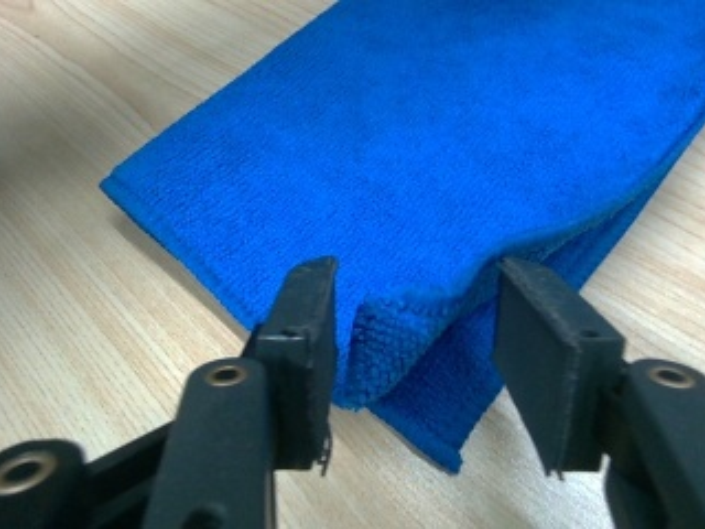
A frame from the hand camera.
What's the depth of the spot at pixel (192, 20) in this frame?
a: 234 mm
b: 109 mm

a

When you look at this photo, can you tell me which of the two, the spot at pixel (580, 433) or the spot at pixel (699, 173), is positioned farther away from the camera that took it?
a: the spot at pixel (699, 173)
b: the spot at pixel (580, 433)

a

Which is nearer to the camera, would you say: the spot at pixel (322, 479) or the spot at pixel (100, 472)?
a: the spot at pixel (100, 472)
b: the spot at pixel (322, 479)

a

